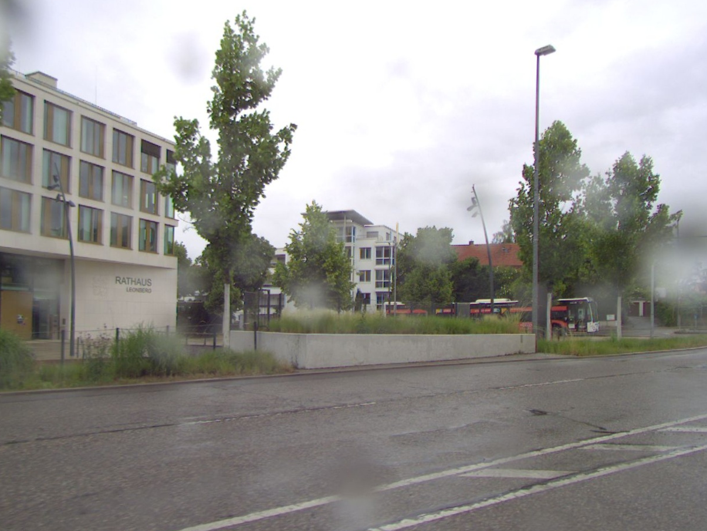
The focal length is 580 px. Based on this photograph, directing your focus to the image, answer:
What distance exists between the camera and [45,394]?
8.45 meters

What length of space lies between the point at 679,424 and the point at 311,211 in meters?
23.4

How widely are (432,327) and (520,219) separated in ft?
25.0

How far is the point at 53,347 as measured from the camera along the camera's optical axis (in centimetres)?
1145

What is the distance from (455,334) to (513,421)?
29.3 feet

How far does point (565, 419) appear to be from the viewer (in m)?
7.71

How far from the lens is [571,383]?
11619 mm

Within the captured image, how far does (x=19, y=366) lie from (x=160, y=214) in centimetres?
4280

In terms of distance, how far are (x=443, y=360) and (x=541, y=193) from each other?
350 inches

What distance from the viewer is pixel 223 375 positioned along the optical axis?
11.1 metres

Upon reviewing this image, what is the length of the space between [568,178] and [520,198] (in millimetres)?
1670

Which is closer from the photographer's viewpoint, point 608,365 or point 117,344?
point 117,344

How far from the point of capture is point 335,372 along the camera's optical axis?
12309 mm

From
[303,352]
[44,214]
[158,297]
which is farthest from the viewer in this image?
[158,297]

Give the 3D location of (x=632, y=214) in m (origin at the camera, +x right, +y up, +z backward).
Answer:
(11.31, 1.96, -25.25)

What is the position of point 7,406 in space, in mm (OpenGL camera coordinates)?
(-4772, -1856, -7427)

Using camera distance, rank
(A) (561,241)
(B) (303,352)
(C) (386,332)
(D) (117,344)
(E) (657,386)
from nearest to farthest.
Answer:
(D) (117,344) → (E) (657,386) → (B) (303,352) → (C) (386,332) → (A) (561,241)

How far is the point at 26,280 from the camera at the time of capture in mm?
41424

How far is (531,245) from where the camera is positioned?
2045 cm

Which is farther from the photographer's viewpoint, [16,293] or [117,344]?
[16,293]

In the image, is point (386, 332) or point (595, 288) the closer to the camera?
point (386, 332)

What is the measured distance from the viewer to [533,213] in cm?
2048

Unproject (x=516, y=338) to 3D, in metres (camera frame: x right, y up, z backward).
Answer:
(5.18, -2.29, -19.17)
